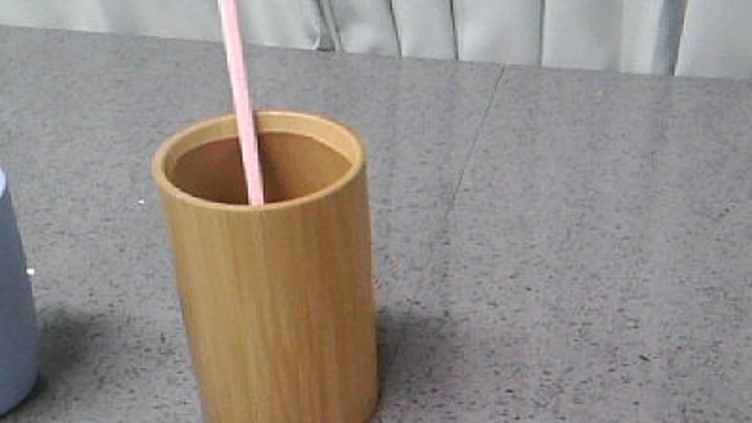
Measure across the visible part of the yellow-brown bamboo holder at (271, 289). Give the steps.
Real size ≈ 7.6 cm
Opposite edges: (180, 295), (372, 278)
Apparent size = √((372 - 180)² + (295 - 278)²) = 193 px
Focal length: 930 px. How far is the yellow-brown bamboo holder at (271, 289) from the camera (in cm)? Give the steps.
Distance = focal length · real size / apparent size = 930 · 7.6 / 193 = 36.6 cm
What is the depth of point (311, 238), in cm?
34.6
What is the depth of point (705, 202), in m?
0.591
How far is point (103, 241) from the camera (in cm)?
55.3
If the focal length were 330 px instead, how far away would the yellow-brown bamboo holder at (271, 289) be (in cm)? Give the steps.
Distance = focal length · real size / apparent size = 330 · 7.6 / 193 = 13.0 cm
